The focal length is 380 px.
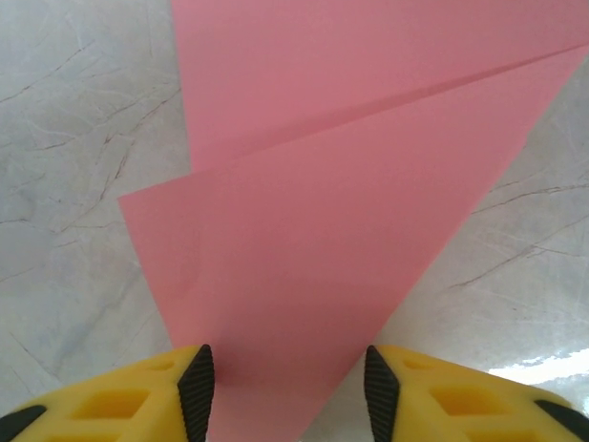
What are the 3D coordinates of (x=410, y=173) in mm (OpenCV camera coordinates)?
(34, -14, 109)

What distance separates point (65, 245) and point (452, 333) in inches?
4.88

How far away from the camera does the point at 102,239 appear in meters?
0.12

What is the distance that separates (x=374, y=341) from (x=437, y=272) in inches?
1.06

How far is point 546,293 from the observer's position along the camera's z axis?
0.347ft

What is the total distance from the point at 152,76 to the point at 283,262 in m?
0.07

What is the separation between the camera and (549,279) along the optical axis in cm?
10.6

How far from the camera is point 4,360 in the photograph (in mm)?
121

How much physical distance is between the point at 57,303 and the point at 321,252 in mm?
88

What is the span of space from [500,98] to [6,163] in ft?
0.52

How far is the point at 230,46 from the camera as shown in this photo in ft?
0.38

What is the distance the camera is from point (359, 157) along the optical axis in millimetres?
111

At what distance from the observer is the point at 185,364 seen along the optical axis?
0.08 m

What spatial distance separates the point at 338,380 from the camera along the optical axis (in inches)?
4.31

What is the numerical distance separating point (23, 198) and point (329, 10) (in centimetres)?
11.6

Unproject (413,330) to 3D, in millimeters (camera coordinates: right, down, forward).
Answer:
(34, 32, 109)

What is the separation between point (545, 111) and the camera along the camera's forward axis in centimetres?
10.8

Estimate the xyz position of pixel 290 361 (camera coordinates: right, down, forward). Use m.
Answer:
(-0.001, 0.042, 0.111)
